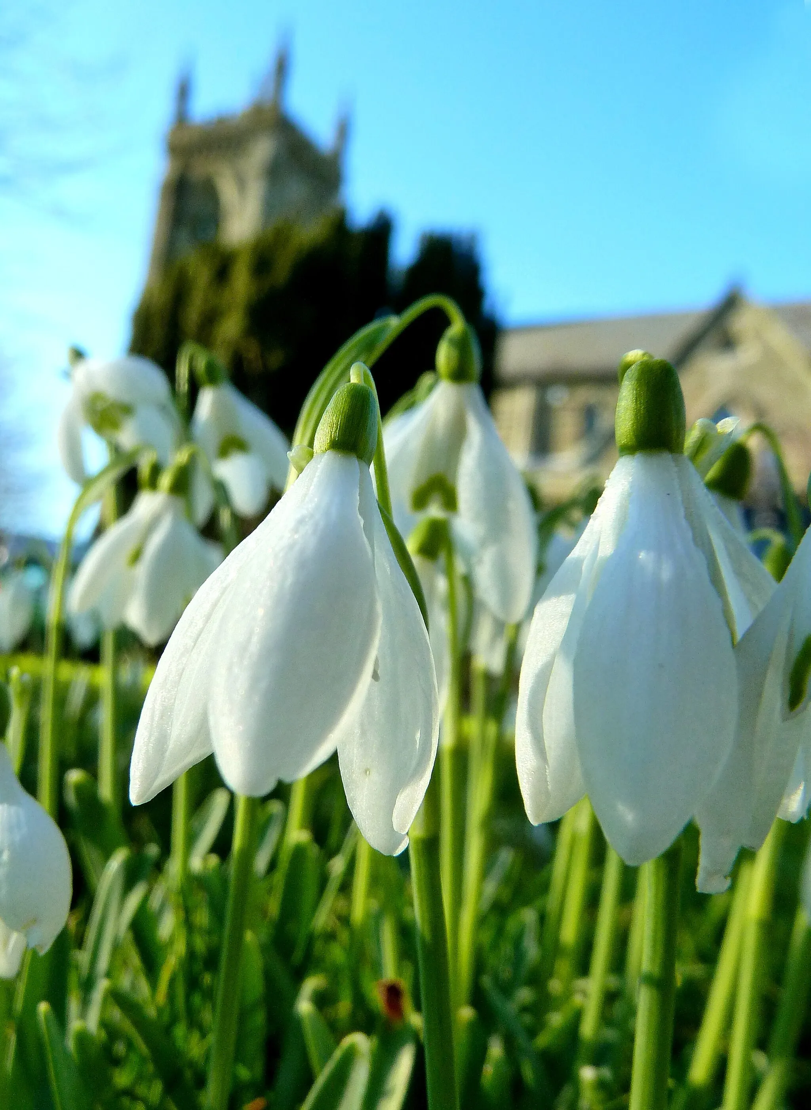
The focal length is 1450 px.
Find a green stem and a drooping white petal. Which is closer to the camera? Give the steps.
Green stem: at (452, 769), depth ≈ 14.3 cm
Drooping white petal: at (653, 675), depth ≈ 9.1 cm
Comparison: 9.1 < 14.3
Answer: drooping white petal
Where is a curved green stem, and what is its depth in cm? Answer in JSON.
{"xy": [57, 631], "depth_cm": 16.3}
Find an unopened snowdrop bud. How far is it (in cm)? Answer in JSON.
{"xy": [640, 638], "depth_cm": 9.2}
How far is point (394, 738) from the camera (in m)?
0.098
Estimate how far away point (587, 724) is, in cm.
9.2
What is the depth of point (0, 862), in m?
0.111
